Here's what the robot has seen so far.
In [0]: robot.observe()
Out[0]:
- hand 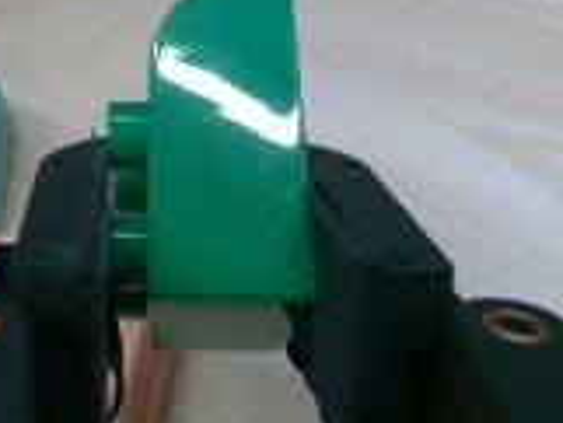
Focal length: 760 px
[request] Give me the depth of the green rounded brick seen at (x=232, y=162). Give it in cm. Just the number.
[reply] 9.3
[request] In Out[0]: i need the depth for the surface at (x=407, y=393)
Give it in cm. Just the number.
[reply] 8.2
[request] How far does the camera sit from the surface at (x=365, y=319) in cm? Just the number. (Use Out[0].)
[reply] 7.9
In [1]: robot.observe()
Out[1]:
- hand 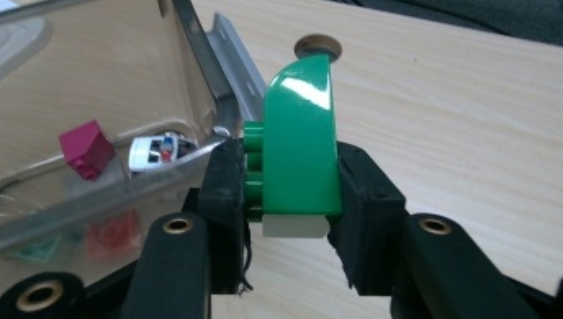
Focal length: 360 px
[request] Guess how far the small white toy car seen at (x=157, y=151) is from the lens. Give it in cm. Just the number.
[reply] 25.6
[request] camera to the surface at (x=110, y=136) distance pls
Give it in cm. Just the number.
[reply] 31.3
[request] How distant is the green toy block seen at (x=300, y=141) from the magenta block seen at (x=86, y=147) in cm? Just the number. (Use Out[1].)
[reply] 23.5
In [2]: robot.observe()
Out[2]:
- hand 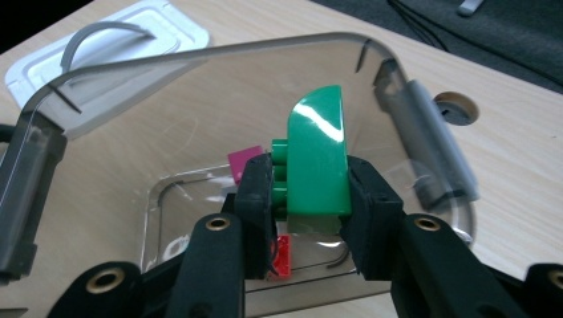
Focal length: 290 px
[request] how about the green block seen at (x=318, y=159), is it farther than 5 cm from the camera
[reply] Yes
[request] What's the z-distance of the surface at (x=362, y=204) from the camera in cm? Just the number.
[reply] 7.8
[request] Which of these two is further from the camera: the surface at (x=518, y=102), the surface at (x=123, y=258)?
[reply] surface at (x=518, y=102)
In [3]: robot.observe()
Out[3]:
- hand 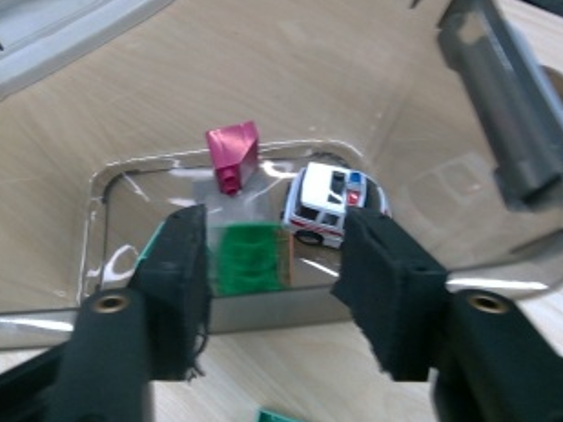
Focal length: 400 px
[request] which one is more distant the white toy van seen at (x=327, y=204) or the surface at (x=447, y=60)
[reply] white toy van seen at (x=327, y=204)
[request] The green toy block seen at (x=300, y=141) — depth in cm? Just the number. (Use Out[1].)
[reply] 9.3
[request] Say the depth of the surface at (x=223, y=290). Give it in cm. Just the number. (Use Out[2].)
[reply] 5.0
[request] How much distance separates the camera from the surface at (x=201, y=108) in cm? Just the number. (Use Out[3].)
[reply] 30.0
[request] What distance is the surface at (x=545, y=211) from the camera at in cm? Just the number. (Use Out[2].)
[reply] 26.1
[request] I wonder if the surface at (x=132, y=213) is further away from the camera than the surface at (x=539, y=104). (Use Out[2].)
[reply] No
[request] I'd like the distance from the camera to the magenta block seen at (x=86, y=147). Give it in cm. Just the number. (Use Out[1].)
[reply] 26.8
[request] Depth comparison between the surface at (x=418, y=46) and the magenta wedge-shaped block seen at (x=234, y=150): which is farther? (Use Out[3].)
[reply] magenta wedge-shaped block seen at (x=234, y=150)
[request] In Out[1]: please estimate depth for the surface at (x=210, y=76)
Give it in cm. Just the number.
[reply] 18.0
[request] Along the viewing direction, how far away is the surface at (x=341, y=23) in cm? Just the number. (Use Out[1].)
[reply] 39.4
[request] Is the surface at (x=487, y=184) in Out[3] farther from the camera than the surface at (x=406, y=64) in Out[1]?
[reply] No
